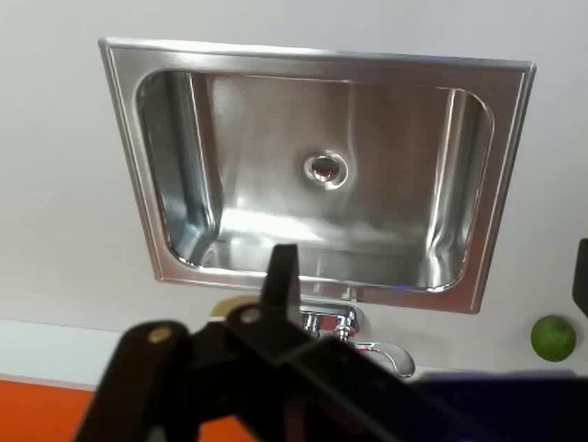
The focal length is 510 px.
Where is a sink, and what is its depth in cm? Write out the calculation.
Location: (494, 188)
Endpoints: (129, 164), (506, 187)
Size in pixels = sqrt((506 - 129)^2 + (187 - 164)^2) = 378 px
Real size: about 47.9 cm
Depth = focal length * real size / size in pixels = 510 * 47.9 / 378 = 64.6 cm
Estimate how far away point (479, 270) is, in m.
0.691
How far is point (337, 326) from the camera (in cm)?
75.1
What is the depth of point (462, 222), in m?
0.705
